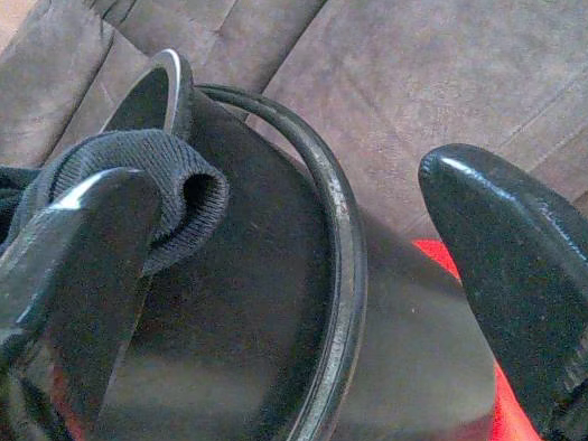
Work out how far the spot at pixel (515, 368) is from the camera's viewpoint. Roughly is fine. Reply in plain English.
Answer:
The estimated depth of the spot at pixel (515, 368) from the camera is 8 cm.
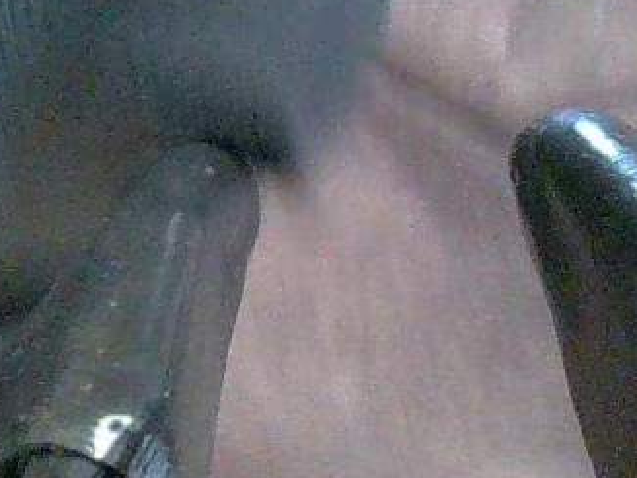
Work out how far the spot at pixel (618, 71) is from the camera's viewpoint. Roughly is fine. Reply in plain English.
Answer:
The estimated depth of the spot at pixel (618, 71) from the camera is 95 cm.
